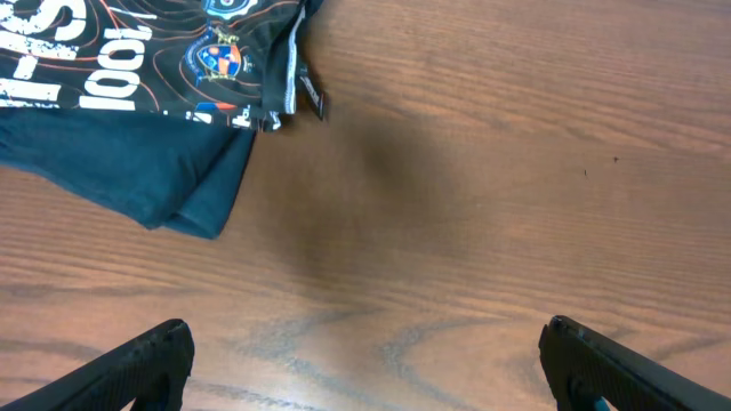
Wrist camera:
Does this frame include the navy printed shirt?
yep
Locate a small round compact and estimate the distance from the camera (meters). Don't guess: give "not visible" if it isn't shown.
not visible
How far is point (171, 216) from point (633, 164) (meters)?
Straight line: 0.43 metres.
